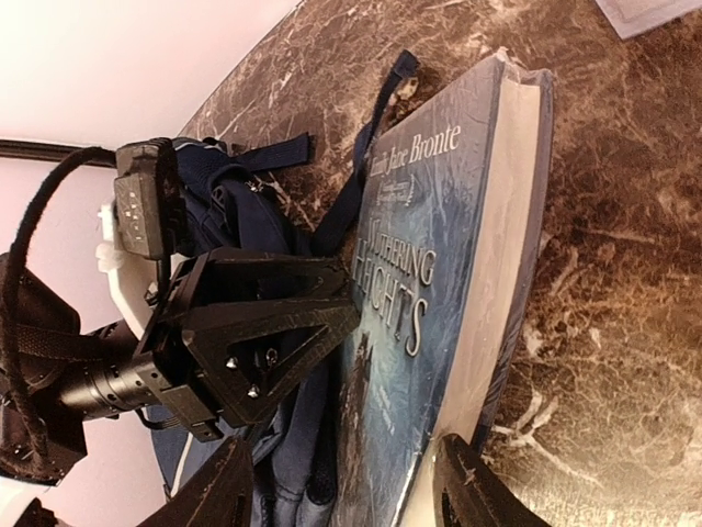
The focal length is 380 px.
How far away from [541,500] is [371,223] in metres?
0.169

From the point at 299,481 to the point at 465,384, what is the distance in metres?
0.155

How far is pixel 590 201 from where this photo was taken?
13.8cm

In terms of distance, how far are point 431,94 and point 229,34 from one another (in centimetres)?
32.4

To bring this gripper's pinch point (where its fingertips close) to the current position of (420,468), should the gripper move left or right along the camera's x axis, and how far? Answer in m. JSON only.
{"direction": "right", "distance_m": 0.022}

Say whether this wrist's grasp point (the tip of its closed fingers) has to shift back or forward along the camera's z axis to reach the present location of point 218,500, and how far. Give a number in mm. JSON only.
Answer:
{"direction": "back", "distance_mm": 25}

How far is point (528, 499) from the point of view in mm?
147

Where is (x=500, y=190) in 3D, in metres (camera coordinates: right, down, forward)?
(0.038, -0.018, 0.084)

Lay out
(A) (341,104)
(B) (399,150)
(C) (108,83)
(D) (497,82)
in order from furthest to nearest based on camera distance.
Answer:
(C) (108,83) > (A) (341,104) > (B) (399,150) > (D) (497,82)

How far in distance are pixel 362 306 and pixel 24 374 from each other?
190 mm

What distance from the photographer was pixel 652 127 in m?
0.114

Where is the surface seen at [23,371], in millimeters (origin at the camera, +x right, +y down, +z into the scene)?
(-171, 58, 146)

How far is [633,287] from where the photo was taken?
123 millimetres

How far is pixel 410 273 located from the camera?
128mm

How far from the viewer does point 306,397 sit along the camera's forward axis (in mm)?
211

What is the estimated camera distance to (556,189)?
0.151 meters

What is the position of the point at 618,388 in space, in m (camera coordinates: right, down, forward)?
(0.118, 0.052, 0.124)

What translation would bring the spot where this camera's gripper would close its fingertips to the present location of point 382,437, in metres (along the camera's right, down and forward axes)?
(0.014, 0.010, 0.031)

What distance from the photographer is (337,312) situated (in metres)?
0.174

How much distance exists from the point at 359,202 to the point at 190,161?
0.163m

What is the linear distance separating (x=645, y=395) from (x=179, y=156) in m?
0.364

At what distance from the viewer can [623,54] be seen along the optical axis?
11.9 centimetres

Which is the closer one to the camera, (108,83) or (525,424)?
(525,424)

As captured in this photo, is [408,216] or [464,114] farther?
[408,216]

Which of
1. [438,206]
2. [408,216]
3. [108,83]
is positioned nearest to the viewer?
[438,206]

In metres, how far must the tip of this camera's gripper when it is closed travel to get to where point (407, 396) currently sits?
0.028
